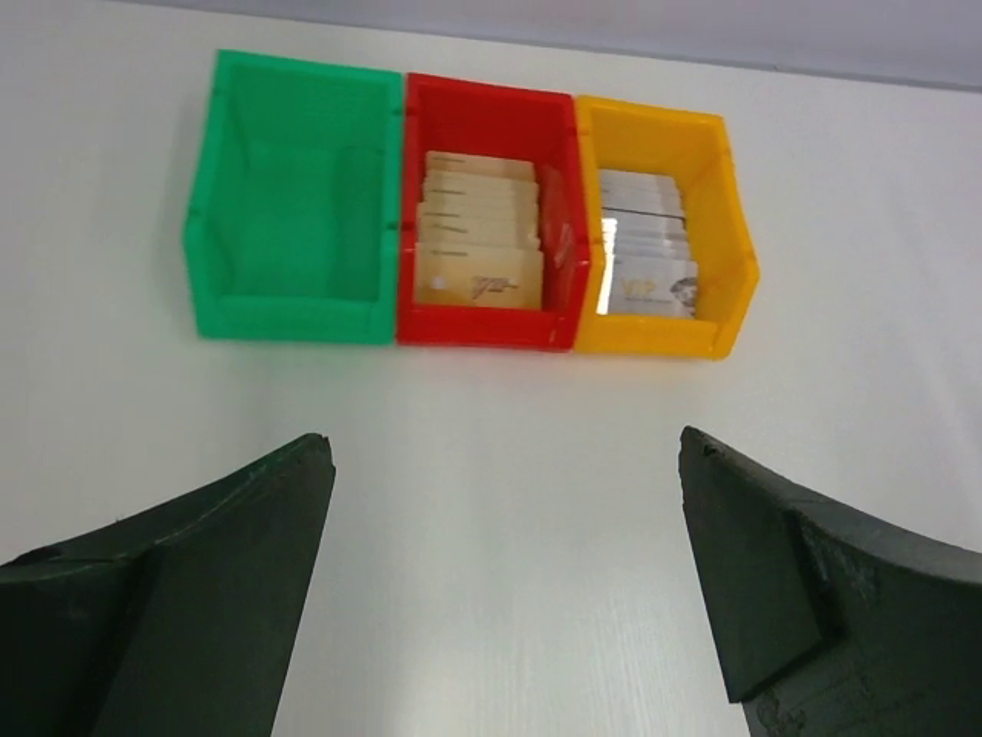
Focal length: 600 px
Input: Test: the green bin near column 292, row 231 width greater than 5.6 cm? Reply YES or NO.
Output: YES
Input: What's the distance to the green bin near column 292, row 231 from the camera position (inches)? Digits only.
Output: 17.1
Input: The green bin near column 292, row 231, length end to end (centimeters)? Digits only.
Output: 18.5
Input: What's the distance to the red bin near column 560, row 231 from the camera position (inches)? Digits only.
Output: 16.3
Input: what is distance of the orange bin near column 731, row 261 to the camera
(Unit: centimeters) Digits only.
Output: 42.5
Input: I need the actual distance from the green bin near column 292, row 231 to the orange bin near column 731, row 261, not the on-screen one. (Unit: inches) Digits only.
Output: 12.4
